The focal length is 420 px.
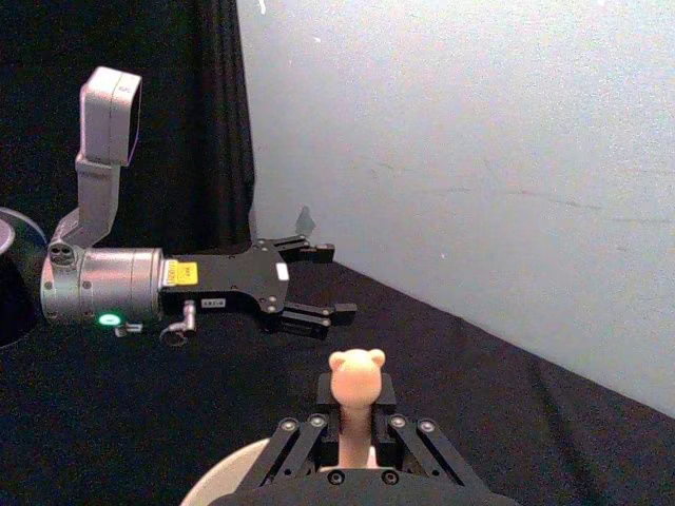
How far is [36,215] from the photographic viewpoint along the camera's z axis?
796 mm

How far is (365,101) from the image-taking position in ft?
2.05

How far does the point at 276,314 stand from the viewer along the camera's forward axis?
1.013 feet

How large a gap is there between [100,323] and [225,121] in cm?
68.6

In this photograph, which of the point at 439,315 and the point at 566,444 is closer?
the point at 566,444

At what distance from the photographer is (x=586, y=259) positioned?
1.368 feet

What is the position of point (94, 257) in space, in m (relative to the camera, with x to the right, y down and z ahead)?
(-0.172, 0.003, 0.294)

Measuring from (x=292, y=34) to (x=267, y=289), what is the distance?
0.59 m

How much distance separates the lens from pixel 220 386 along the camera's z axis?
0.42 meters

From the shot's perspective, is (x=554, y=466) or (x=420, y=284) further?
(x=420, y=284)

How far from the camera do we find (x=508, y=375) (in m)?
0.43

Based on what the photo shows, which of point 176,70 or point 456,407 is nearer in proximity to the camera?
point 456,407

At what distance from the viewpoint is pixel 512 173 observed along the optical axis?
46.3cm

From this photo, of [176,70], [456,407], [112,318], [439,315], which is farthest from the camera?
[176,70]

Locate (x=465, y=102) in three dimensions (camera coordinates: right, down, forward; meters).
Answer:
(0.155, -0.179, 0.492)

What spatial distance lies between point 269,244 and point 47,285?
165 mm

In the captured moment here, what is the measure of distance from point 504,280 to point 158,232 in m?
0.73

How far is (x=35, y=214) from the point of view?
2.608ft

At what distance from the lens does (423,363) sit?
0.46 metres

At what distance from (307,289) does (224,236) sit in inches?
15.33

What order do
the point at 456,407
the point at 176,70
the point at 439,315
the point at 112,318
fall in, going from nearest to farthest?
the point at 112,318, the point at 456,407, the point at 439,315, the point at 176,70

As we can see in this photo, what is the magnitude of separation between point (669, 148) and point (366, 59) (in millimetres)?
401

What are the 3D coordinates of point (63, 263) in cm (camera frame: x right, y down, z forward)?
(-18.1, 0.7, 27.5)
